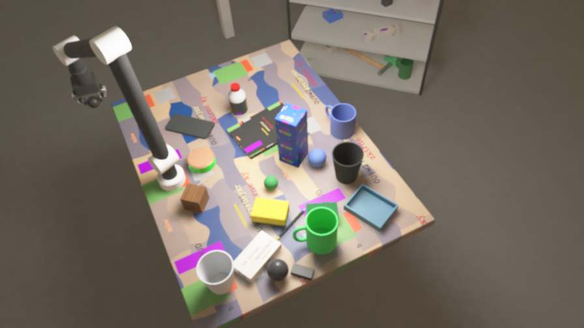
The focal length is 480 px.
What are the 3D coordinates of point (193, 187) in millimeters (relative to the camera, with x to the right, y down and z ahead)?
(-281, 66, 1365)

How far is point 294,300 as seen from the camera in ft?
6.357

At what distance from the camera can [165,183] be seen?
4.610 feet

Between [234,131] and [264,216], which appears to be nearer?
[264,216]

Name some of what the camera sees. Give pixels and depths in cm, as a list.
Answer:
- cup (216, 271): 125.2 cm
- box (256, 256): 125.9 cm
- ball (270, 182): 138.3 cm
- mug (319, 225): 131.6 cm

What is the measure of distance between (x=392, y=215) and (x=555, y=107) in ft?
5.483

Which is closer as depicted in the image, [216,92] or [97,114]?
[216,92]

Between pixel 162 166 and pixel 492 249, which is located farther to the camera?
pixel 492 249

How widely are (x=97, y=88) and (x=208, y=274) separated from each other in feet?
2.285

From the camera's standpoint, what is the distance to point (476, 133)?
243.0 cm

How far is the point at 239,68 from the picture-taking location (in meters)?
1.751

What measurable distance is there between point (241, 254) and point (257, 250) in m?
0.044

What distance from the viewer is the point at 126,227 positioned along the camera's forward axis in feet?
7.171

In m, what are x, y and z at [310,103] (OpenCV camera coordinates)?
(0.063, -0.208, 1.627)

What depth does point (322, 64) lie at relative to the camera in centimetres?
277.6

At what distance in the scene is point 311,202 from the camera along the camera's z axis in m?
1.381

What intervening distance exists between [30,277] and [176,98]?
1088mm

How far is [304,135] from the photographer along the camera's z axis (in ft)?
4.600
